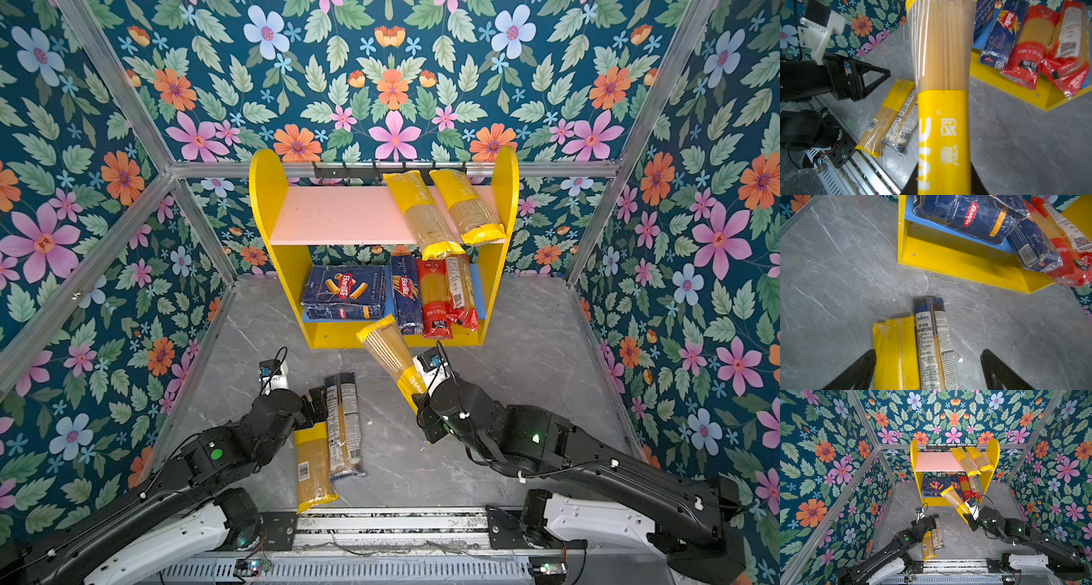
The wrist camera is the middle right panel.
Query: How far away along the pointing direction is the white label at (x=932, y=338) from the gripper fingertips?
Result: ~106 millimetres.
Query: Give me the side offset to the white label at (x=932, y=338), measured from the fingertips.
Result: Right 7 millimetres.
